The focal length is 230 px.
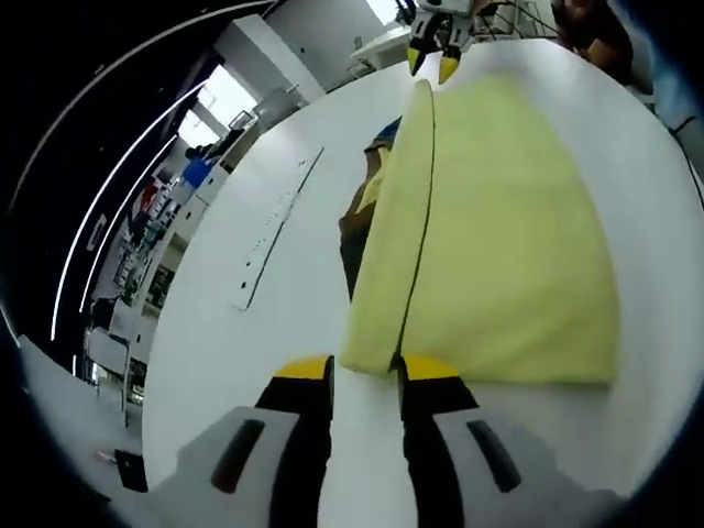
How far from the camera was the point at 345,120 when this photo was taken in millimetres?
393

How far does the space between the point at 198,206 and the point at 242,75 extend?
10.301 feet

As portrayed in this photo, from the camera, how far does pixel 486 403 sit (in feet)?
0.299

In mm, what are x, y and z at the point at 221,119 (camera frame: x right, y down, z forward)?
(-3515, -3446, 4195)

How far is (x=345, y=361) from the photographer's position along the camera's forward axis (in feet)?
0.440

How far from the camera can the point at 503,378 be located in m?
0.092

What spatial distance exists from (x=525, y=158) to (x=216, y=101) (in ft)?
20.765

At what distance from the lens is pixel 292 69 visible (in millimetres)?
2930

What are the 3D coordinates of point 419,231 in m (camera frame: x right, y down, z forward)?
(0.040, -0.019, 0.161)

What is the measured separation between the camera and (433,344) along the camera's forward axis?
12.0cm

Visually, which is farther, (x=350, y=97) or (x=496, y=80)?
(x=350, y=97)

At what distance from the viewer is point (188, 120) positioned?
13.143 feet

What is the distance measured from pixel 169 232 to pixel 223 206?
2070 millimetres

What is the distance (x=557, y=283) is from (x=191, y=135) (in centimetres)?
725.0

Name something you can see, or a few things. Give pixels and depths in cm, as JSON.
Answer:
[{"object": "long white strip", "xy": [275, 231], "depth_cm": 29.4}, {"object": "white table", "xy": [252, 363], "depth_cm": 19.6}, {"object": "yellow garment", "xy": [506, 242], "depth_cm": 12.4}]

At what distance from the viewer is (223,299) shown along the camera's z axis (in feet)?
0.955

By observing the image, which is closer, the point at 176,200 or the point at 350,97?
the point at 350,97

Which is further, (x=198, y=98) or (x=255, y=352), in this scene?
(x=198, y=98)
